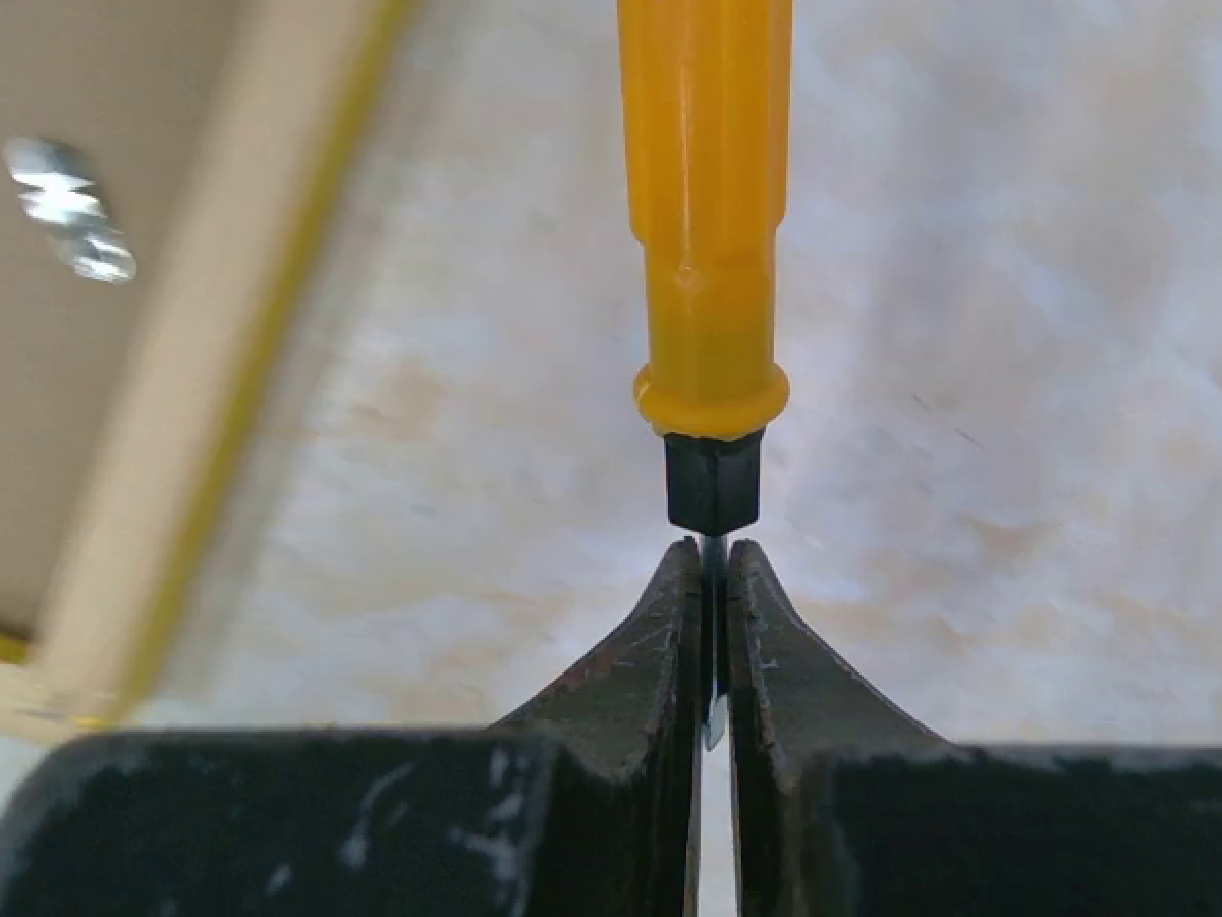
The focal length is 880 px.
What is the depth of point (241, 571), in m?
0.184
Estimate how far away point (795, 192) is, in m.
0.181
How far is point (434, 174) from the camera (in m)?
0.169
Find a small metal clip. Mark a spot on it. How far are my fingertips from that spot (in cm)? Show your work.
Where the fingertips would meet: pixel (720, 556), depth ≈ 14.9 cm
Small metal clip: pixel (56, 182), depth ≈ 15.1 cm
Forward = object depth − fingertip depth = 15.1 − 14.9 = 0.2 cm
Right of the fingertips ≈ -11.6 cm
Down from the fingertips ≈ -6.4 cm
Distance = √(forward² + right² + down²) = √(0.2² + (-11.6)² + (-6.4)²) = 13.2 cm
